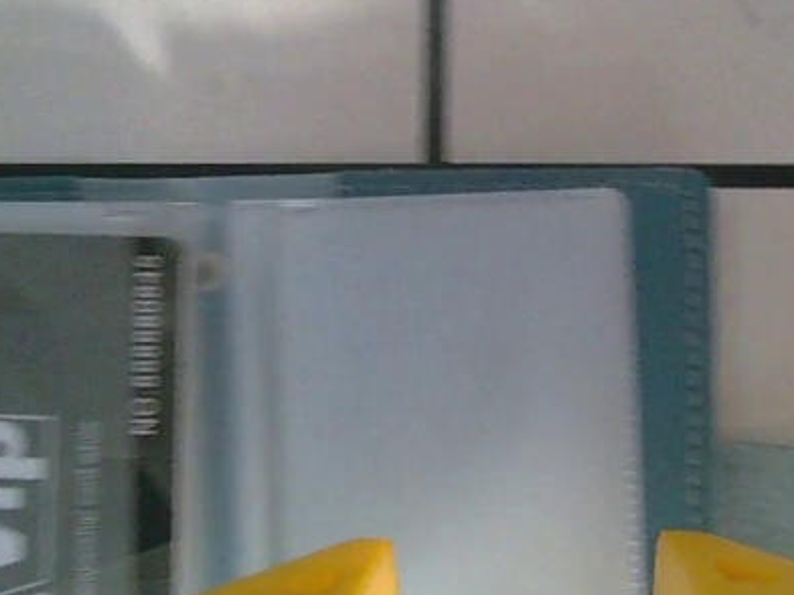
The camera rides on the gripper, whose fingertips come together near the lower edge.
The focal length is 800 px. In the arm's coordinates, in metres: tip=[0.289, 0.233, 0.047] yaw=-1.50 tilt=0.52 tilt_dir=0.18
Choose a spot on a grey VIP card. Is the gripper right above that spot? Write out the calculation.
Grey VIP card: at (21, 419)
Where the gripper would land: (534, 516)
Error right in the image ≈ -0.077 m
Error up in the image ≈ 0.016 m
Image right, in the arm's axes = (cos(yaw), sin(yaw)) = (cos(-1.50), sin(-1.50)) = (0.071, -0.997)
Image up, in the arm's axes = (-sin(yaw), cos(yaw)) = (0.997, 0.071)
Move = error right × image right + error up × image up = -0.077 × (0.071, -0.997) + 0.016 × (0.997, 0.071) = (0.010, 0.078) m
Target = tip + move = (0.289, 0.233) + (0.010, 0.078) = (0.299, 0.311) m
Distance to move = √(0.010² + 0.078²) = 0.079 m
Lined up (within 0.02 m)? 0.079 ≥ 0.02, so no
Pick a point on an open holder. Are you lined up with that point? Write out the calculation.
Open holder: at (446, 399)
Where the gripper would land: (534, 516)
Error right in the image ≈ -0.014 m
Error up in the image ≈ 0.018 m
Image right, in the arm's axes = (cos(yaw), sin(yaw)) = (cos(-1.50), sin(-1.50)) = (0.071, -0.997)
Image up, in the arm's axes = (-sin(yaw), cos(yaw)) = (0.997, 0.071)
Move = error right × image right + error up × image up = -0.014 × (0.071, -0.997) + 0.018 × (0.997, 0.071) = (0.017, 0.015) m
Target = tip + move = (0.289, 0.233) + (0.017, 0.015) = (0.306, 0.248) m
Distance to move = √(0.017² + 0.015²) = 0.023 m
Lined up (within 0.02 m)? 0.023 ≥ 0.02, so no
